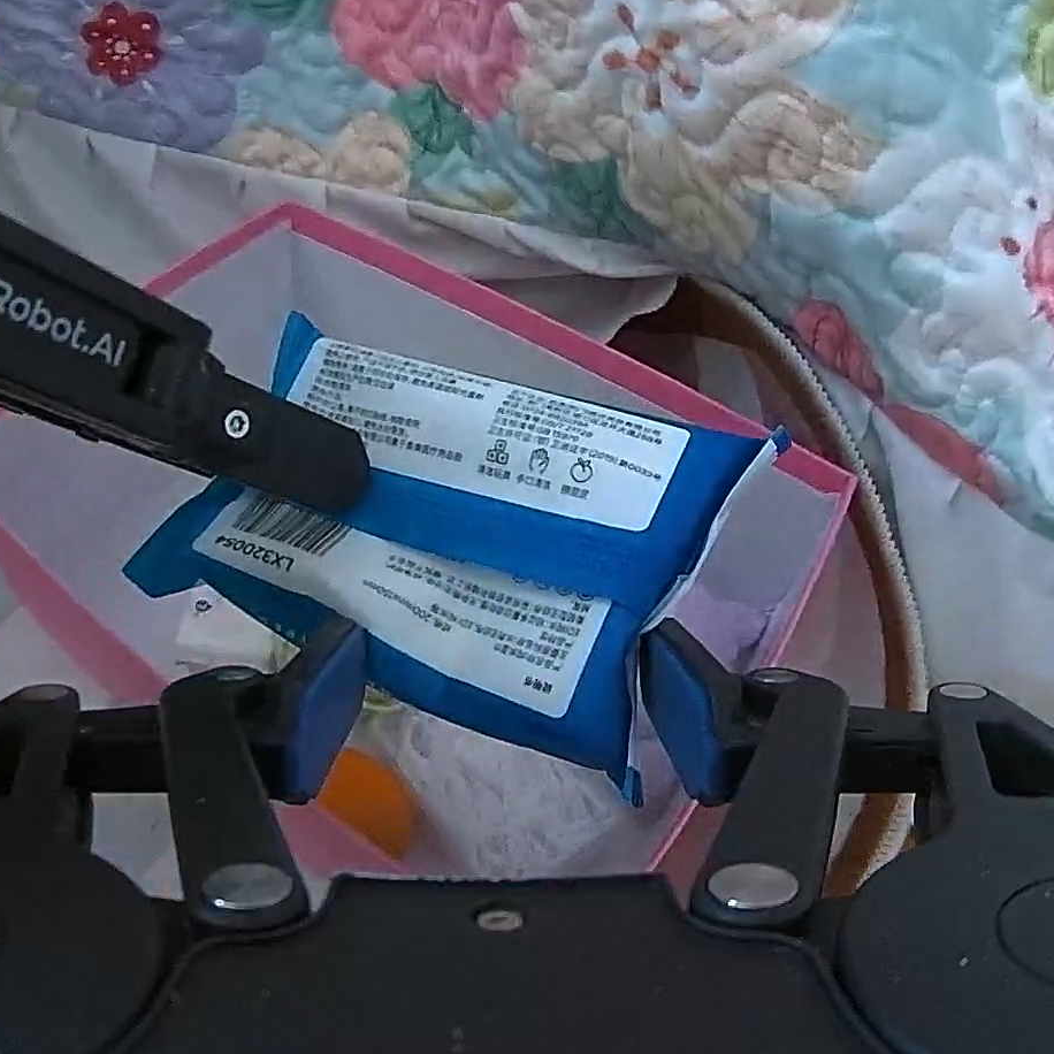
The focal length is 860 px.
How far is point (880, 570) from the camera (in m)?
0.30
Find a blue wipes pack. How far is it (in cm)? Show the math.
Location: (504, 558)
Endpoints: (380, 687), (505, 382)
Size in the image = √((505 − 380)² + (687 − 382)²) = 330 px
Actual size ≈ 5.9 cm
Depth = focal length × actual size ÷ size in the image = 860 × 5.9 ÷ 330 = 15.4 cm
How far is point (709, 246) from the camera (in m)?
0.32
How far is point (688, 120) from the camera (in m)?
0.27
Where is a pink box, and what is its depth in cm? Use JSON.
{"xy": [56, 506], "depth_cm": 34.2}
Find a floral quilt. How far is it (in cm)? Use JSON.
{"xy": [977, 7], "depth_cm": 19.9}
